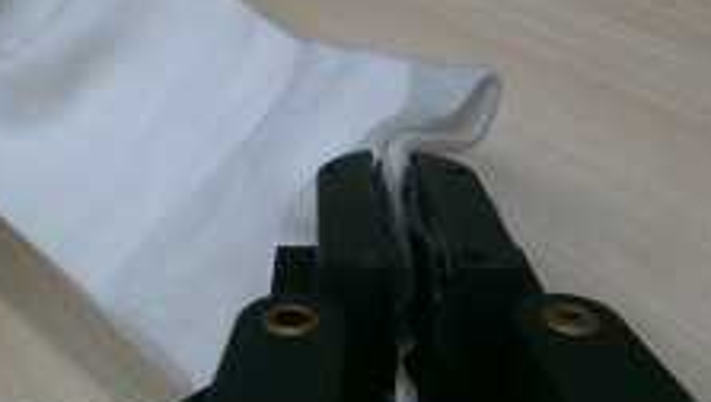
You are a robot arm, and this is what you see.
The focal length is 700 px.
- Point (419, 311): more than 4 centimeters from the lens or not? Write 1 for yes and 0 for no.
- 1
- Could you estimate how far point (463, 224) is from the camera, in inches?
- 3 inches
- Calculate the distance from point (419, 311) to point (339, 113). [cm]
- 7 centimeters
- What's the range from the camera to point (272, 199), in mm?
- 144 millimeters
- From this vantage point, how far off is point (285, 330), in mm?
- 70 millimeters
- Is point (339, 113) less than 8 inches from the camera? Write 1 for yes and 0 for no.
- 1
